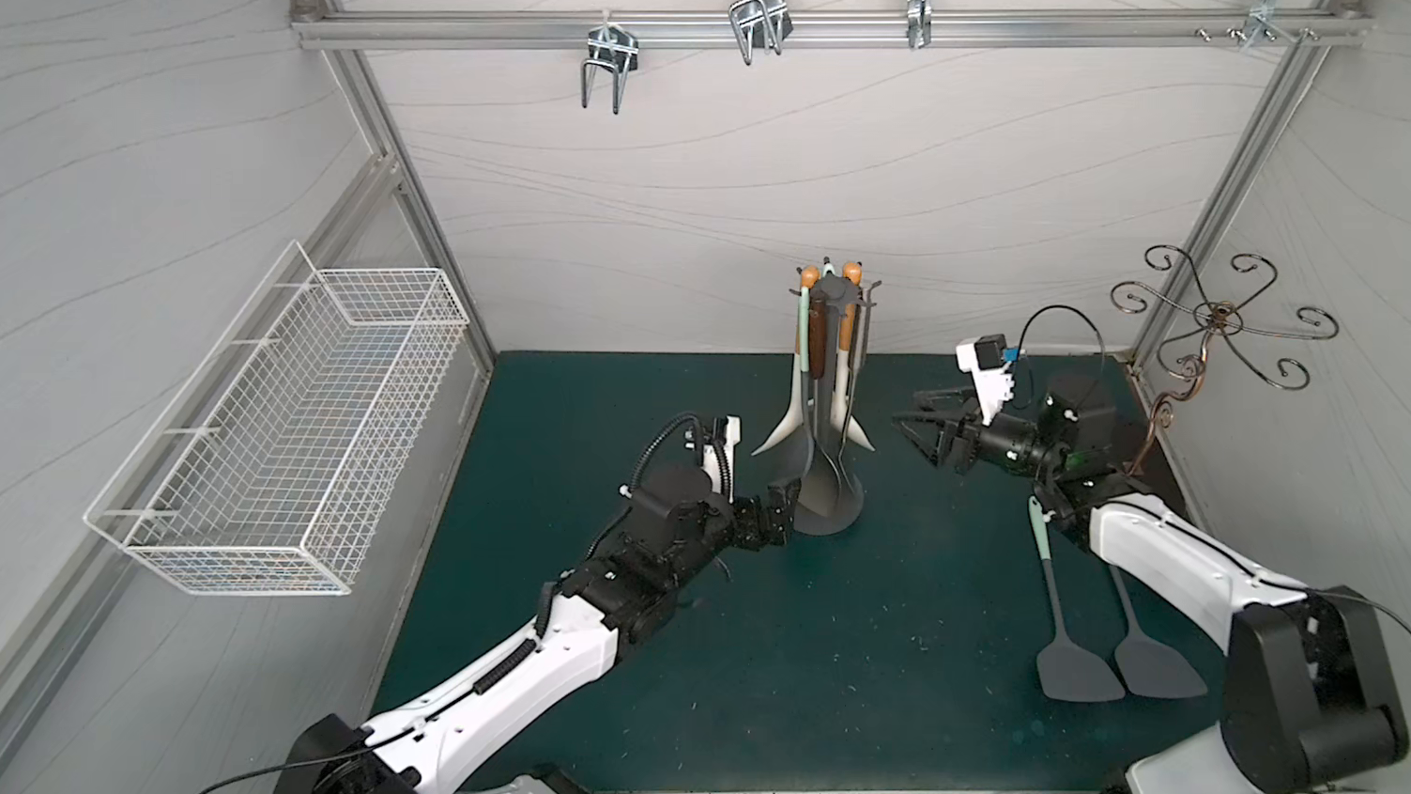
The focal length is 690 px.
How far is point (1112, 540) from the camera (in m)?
0.620
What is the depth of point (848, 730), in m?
0.834
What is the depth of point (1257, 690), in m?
0.455
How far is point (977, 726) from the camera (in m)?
0.836
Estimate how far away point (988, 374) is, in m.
0.733
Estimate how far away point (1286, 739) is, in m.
0.443
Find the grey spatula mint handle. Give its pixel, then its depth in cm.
(1067, 673), 85.3 cm
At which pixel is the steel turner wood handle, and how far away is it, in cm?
(825, 293), 73.7 cm
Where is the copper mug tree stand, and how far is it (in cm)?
(1194, 341), 86.4 cm
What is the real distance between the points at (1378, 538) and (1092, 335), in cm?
47.6
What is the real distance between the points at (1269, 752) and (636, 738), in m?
0.649
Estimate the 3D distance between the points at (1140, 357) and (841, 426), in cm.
65.8
